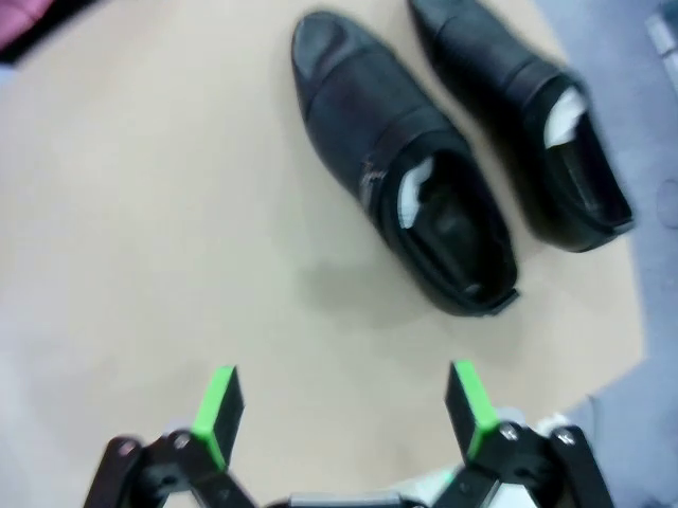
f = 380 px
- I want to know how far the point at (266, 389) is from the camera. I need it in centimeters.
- approximately 32.8 cm
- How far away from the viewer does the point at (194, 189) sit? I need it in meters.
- approximately 0.308 m
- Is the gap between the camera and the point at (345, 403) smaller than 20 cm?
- no
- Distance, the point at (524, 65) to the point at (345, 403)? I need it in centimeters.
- approximately 31.1 cm
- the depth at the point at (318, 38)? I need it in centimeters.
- approximately 26.8 cm
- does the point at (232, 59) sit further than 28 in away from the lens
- no
